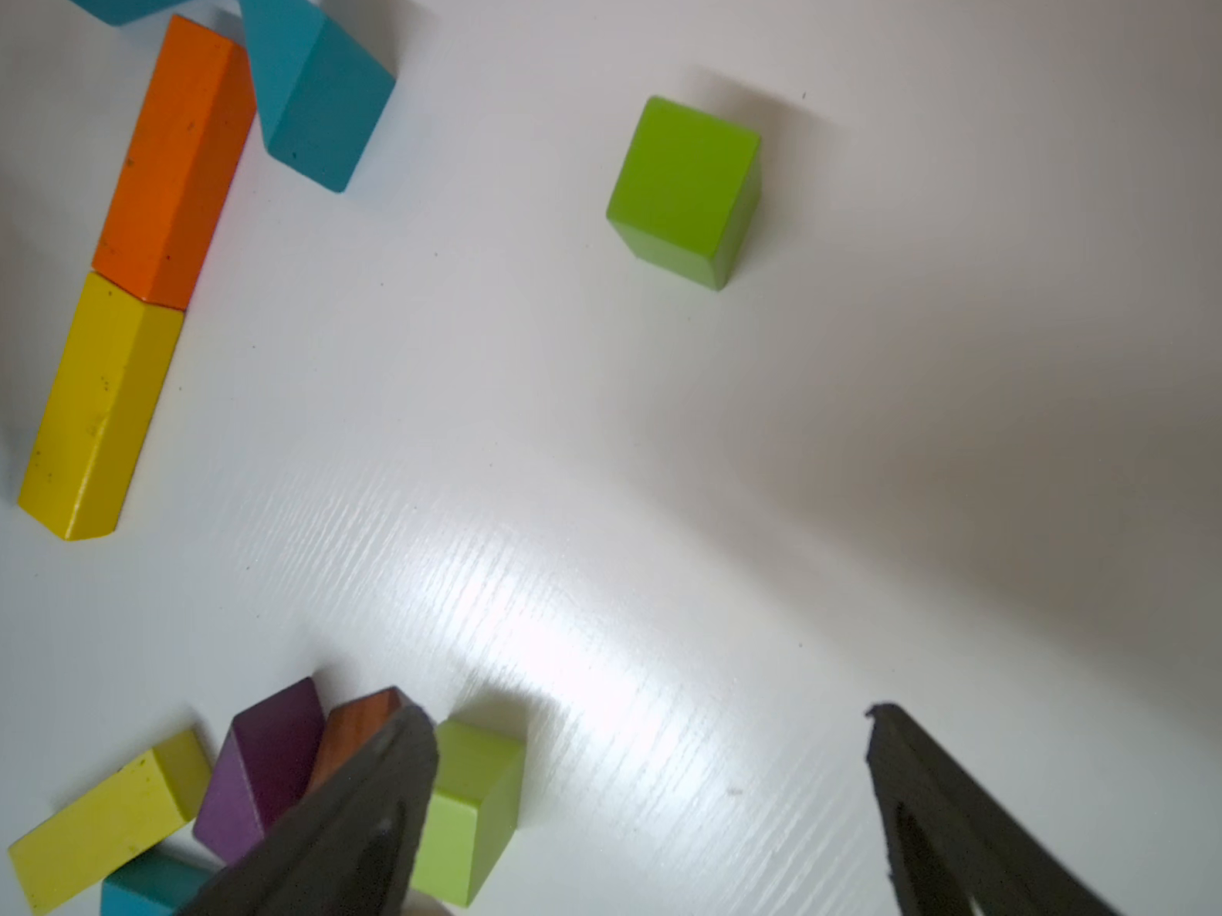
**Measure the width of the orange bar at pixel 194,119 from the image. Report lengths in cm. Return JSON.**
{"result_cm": 3.5}

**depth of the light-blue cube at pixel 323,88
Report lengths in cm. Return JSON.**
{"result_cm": 15.7}

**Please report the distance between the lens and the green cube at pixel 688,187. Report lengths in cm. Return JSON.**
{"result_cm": 12.8}

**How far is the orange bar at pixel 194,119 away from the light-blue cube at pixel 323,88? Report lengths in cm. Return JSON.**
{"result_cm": 6.0}

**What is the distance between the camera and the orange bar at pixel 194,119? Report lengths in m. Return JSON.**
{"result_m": 0.178}

